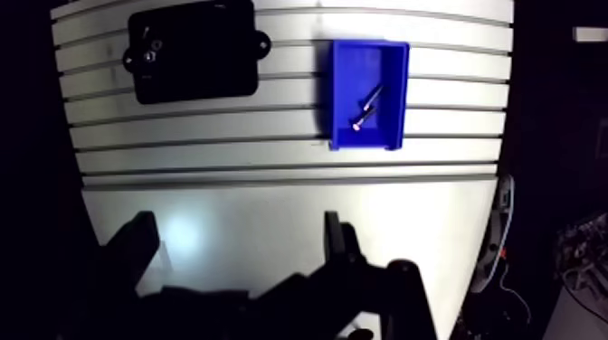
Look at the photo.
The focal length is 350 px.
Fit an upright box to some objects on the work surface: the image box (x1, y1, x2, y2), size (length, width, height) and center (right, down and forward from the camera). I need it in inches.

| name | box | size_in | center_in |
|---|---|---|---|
| blue plastic bin | [330, 41, 409, 150] | [6.3, 3.8, 2.6] | [3.6, -4.3, 19.4] |

